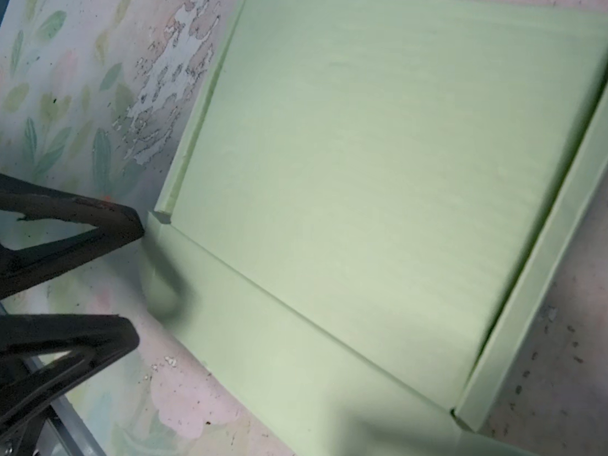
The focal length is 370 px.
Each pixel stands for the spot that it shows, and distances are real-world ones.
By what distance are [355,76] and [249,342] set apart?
0.09m

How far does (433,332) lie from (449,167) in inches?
1.69

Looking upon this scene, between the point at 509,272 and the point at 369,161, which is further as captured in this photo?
the point at 369,161

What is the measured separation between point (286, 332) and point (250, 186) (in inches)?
2.13

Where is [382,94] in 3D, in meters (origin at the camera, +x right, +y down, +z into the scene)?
(0.026, -0.039, 0.119)

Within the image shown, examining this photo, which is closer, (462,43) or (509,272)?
(509,272)

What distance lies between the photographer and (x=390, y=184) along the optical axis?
110 mm

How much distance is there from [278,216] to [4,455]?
0.941ft

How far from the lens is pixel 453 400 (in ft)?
0.28

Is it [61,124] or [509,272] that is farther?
[61,124]

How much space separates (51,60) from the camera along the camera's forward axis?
1.342ft

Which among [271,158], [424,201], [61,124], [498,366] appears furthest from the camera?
[61,124]

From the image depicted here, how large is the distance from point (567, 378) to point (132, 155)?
28.9 centimetres

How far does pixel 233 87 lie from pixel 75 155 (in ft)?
0.75

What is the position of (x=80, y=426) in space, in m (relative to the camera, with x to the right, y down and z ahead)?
(-0.140, 0.122, 0.270)

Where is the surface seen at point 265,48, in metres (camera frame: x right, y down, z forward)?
(-0.012, -0.064, 0.160)

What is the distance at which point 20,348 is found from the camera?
0.451 ft

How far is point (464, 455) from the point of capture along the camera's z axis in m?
0.08

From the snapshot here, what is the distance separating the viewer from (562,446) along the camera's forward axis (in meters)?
0.10

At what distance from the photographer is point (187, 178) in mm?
178

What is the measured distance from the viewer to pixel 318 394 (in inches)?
4.48

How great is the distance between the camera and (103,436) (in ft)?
0.83

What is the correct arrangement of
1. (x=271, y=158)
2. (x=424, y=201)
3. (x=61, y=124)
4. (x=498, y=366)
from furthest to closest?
(x=61, y=124)
(x=271, y=158)
(x=424, y=201)
(x=498, y=366)
